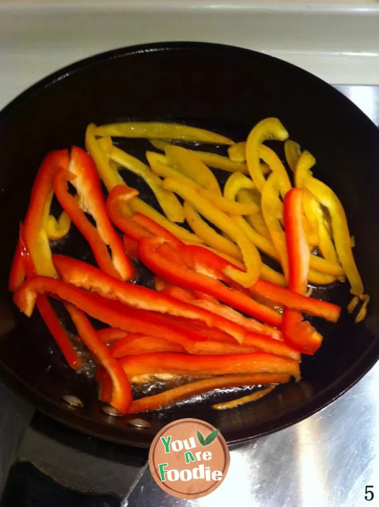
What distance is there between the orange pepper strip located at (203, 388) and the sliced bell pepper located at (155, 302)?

approx 48 millimetres

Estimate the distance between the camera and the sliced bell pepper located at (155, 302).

Estimated at 397 millimetres.

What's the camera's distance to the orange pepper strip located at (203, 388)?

It's 394 millimetres away.

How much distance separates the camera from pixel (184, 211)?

Depth: 433 millimetres.

